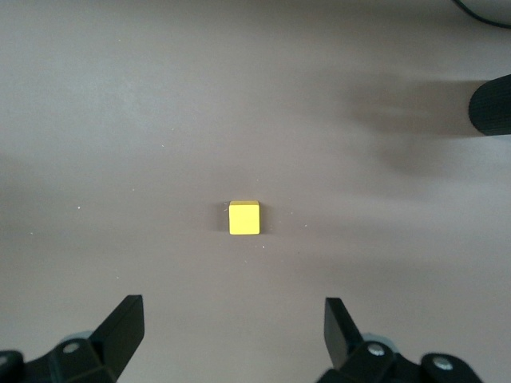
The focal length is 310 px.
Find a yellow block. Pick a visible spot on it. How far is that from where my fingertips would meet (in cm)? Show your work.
Where the fingertips would meet: pixel (237, 305), depth: about 16.4 cm
Yellow block: pixel (243, 211), depth: about 51.0 cm
Ahead = object depth - fingertip depth = 51.0 - 16.4 = 34.6 cm
Right of the fingertips: about -1.2 cm
Down from the fingertips: about -2.8 cm
Total distance = sqrt(ahead^2 + right^2 + down^2) = sqrt(34.6^2 + (-1.2)^2 + (-2.8)^2) = 34.7 cm
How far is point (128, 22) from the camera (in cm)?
51.4
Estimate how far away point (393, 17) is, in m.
0.515
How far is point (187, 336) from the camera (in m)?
0.594
